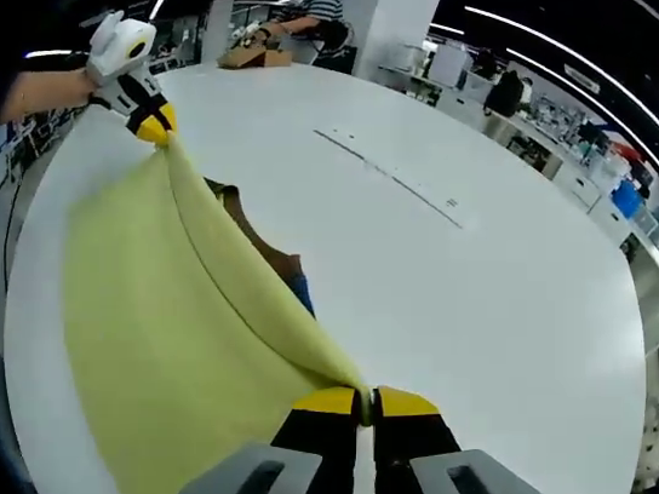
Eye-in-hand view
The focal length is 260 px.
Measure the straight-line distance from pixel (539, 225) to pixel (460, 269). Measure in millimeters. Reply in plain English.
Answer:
The segment joining pixel (539, 225) and pixel (460, 269) has a length of 254 mm.
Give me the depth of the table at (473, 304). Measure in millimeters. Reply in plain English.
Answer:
The table at (473, 304) has a depth from the camera of 199 mm.
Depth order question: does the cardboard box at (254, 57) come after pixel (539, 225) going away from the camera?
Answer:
yes
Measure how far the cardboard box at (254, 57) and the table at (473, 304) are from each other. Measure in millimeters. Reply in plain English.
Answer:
From the cardboard box at (254, 57) to the table at (473, 304) it is 1304 mm.
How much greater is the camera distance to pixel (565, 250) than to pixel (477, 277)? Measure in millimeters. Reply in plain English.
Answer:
The difference in camera distance, pixel (565, 250) minus pixel (477, 277), is 74 mm.
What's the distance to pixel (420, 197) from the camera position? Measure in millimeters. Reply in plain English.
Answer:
Seen from the camera, pixel (420, 197) lies at a depth of 304 mm.
